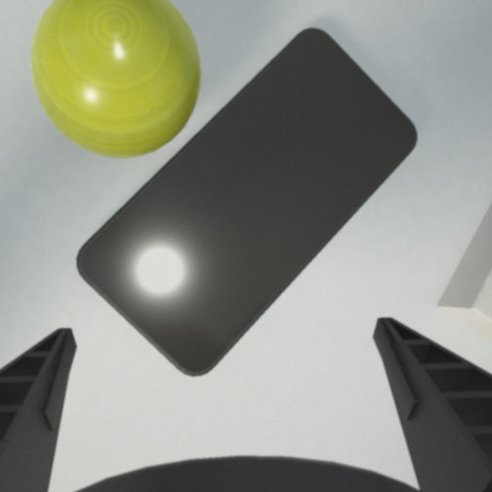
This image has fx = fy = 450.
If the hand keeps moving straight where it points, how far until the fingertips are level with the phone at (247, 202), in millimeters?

69 mm

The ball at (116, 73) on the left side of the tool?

yes

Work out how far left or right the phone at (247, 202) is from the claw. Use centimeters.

1.3 cm right

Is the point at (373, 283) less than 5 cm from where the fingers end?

no

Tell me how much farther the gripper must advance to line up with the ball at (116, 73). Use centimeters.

4.7 cm

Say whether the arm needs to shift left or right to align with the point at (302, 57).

right

